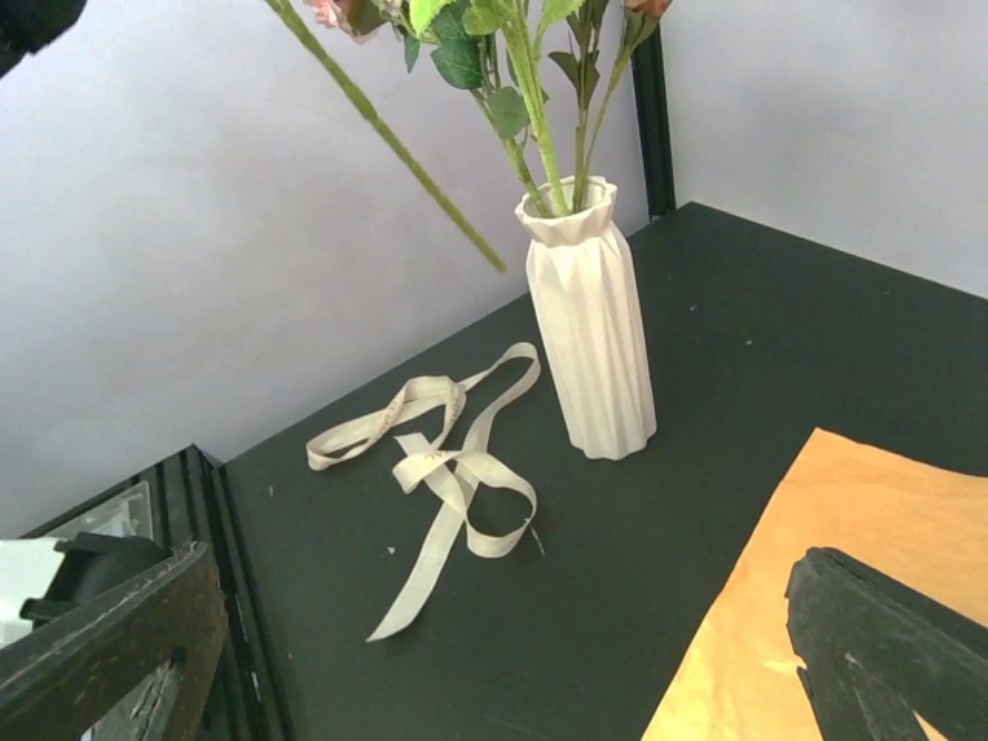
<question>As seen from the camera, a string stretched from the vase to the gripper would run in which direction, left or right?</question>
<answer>left</answer>
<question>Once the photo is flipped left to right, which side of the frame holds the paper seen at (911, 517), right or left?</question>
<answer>left</answer>
